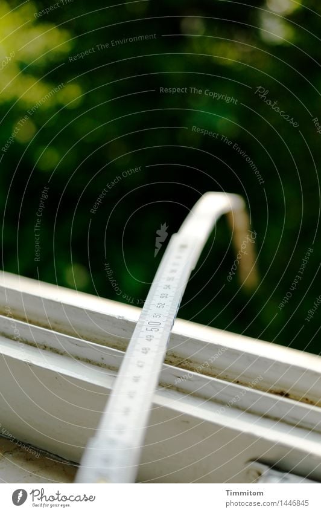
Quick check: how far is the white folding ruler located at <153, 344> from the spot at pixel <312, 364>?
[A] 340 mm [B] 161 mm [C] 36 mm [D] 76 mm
D

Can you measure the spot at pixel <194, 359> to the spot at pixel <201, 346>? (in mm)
7 mm

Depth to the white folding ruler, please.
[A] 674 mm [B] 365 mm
B

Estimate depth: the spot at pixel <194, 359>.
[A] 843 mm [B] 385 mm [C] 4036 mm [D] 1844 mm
B

